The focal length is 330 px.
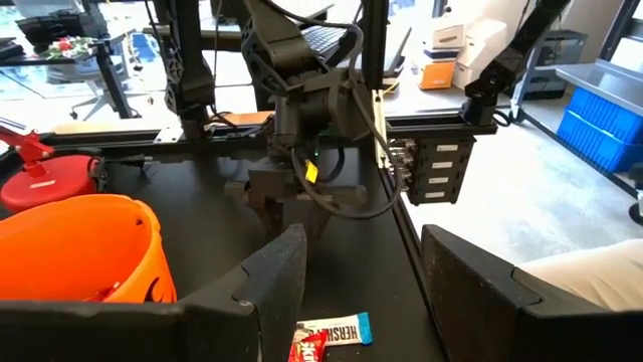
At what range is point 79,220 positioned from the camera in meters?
0.33

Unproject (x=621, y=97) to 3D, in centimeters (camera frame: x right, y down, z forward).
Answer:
(175.6, -51.6, 190.4)

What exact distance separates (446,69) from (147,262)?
323.3 centimetres

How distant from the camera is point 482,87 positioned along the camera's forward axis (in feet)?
2.15

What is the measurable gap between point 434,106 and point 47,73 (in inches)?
122.26

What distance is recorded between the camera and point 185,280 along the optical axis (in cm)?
41.3

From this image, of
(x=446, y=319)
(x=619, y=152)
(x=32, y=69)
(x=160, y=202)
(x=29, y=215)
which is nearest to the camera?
(x=446, y=319)

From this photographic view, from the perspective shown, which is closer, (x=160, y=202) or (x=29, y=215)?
(x=29, y=215)

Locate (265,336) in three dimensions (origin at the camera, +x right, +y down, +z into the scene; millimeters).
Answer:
(-12, 31, 66)

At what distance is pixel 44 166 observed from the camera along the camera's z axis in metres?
0.58

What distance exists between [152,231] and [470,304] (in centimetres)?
28.9

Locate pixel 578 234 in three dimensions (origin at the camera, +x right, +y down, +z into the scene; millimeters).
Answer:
(1257, 250, 1594)

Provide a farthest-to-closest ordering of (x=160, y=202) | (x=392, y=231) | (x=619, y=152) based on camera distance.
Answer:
1. (x=619, y=152)
2. (x=160, y=202)
3. (x=392, y=231)

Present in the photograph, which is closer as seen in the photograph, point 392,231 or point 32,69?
point 392,231

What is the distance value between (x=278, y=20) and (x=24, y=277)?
38.4 cm

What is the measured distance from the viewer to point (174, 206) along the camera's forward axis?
53.0cm

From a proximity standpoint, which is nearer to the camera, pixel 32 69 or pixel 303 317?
pixel 303 317

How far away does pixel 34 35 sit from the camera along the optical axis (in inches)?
67.63

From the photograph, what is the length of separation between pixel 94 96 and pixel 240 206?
296.1cm

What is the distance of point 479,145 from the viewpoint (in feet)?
7.57

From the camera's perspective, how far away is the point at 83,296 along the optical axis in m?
0.36

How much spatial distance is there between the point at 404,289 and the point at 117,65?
2343 mm

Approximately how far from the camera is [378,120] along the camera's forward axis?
0.62 meters
